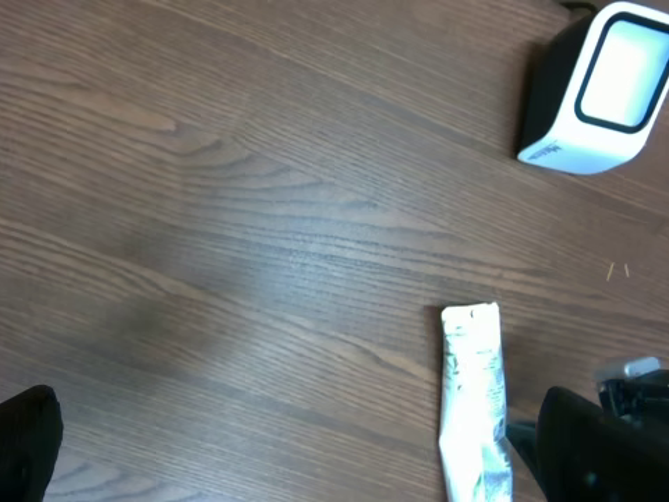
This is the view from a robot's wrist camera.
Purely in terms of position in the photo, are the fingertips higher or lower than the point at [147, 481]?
Higher.
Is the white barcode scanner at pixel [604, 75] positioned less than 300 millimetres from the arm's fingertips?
No.
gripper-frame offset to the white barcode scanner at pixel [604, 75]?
Right: 252 millimetres, up: 41 millimetres, forward: 317 millimetres.
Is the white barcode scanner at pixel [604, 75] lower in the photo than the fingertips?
No.
